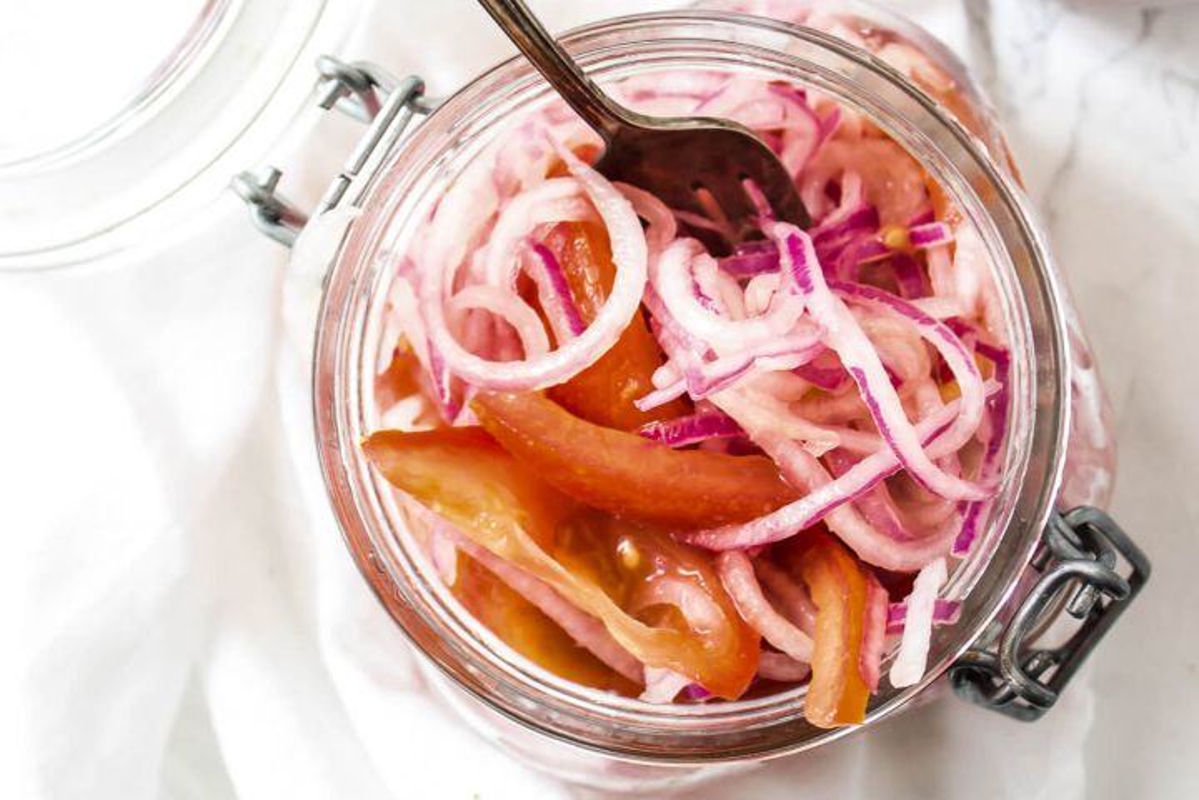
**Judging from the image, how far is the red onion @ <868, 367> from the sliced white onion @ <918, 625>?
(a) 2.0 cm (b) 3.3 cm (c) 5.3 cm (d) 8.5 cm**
b

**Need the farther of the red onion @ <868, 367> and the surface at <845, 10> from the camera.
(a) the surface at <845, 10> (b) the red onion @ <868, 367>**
a

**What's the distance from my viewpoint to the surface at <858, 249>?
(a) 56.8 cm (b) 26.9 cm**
b

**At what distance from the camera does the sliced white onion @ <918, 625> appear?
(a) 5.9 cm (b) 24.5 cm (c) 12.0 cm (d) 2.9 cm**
b

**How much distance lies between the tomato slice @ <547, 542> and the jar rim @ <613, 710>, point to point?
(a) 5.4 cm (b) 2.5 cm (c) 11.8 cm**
b

